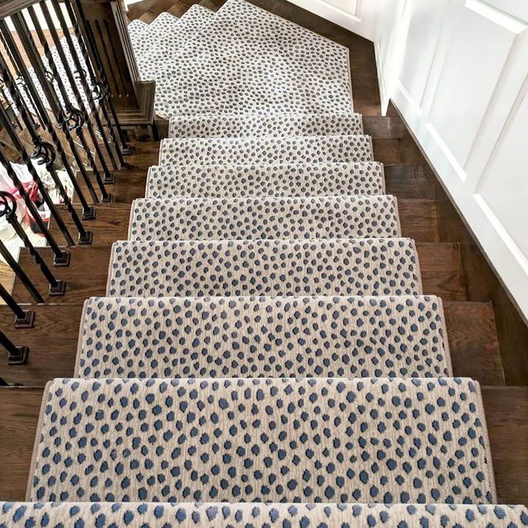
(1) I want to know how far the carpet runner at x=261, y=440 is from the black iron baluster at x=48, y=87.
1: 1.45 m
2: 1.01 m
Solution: 2
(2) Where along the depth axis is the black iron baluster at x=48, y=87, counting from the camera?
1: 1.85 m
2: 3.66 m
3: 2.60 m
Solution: 1
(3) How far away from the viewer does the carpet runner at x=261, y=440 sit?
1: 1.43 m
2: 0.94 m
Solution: 1
